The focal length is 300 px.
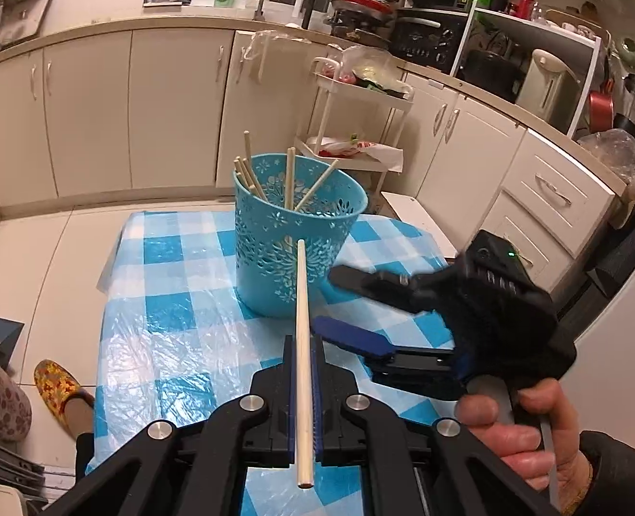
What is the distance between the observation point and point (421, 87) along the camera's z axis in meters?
1.057

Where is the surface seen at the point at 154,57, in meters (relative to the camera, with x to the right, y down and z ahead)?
(-0.563, -0.727, 0.755)

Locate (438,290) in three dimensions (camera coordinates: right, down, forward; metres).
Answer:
(0.070, 0.018, 0.160)

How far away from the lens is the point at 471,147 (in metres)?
0.902

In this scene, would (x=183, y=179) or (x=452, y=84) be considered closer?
(x=452, y=84)

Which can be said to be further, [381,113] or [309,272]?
[381,113]

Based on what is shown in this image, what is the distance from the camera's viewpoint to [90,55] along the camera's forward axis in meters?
0.624

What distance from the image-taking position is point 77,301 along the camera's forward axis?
0.709 metres

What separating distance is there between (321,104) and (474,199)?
2.289 feet

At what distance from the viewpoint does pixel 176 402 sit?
0.236 meters

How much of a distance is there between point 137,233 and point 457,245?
101.1 cm

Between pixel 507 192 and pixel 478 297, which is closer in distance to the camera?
pixel 478 297

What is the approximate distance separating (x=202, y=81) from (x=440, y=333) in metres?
1.092

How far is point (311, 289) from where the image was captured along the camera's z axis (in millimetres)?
339

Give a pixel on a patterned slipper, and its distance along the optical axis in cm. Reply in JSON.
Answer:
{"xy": [56, 382], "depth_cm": 42.3}

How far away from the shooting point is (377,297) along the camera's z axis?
16.7cm

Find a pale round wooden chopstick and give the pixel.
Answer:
(302, 341)

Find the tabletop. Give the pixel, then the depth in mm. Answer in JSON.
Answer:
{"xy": [175, 321], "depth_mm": 306}

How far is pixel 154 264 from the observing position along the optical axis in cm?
35.7

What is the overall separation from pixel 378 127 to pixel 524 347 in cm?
131.9
